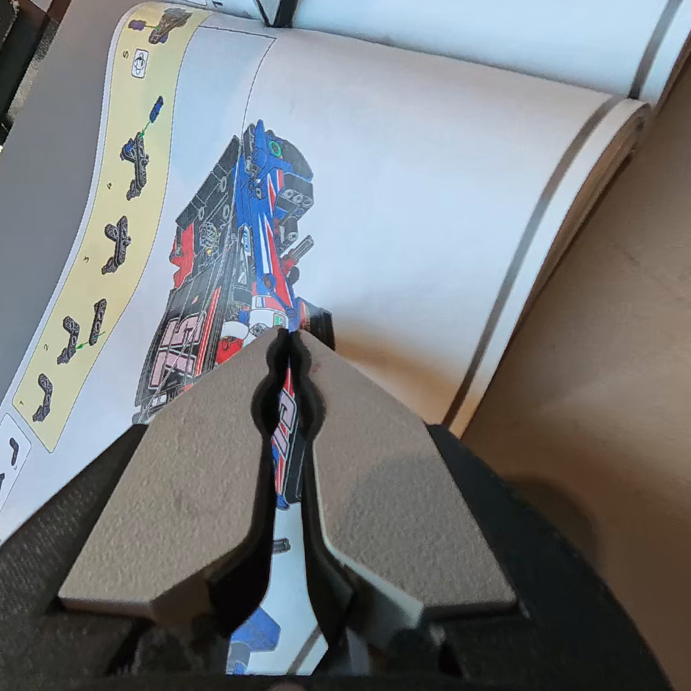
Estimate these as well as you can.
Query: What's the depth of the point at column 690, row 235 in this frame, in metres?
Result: Approx. 0.119 metres.
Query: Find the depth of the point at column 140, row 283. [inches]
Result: Approx. 7.4 inches.
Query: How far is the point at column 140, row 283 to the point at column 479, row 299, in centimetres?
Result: Approx. 13.5 centimetres.
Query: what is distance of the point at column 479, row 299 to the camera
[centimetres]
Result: Approx. 11.9 centimetres.
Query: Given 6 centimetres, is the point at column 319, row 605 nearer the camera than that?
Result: No.
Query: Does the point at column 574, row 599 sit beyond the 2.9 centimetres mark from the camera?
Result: Yes.
